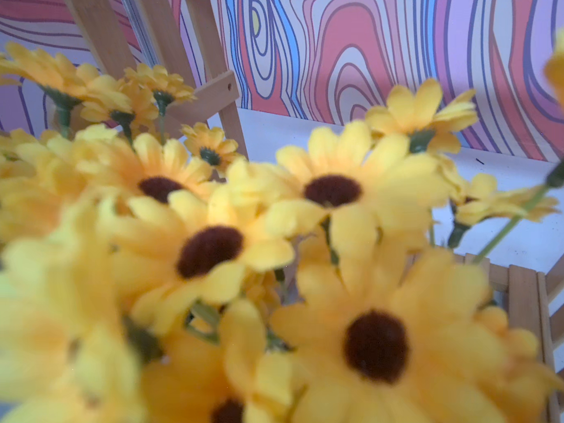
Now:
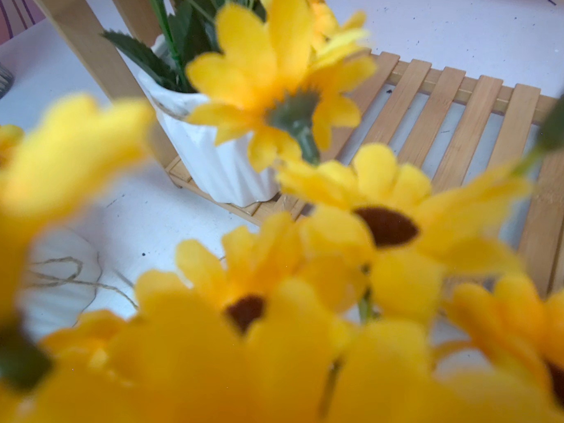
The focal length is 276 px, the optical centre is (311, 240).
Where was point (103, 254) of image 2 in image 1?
out of view
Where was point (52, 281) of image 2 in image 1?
out of view
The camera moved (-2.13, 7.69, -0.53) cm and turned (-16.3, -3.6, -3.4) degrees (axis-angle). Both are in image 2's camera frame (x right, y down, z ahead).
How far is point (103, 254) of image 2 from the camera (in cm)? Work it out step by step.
Same point in image 1: out of view, so can't triangulate
Depth by eye ≈ 22.2 cm
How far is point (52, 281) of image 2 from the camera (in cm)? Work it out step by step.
Same point in image 1: out of view, so can't triangulate
Depth by eye ≈ 17.3 cm
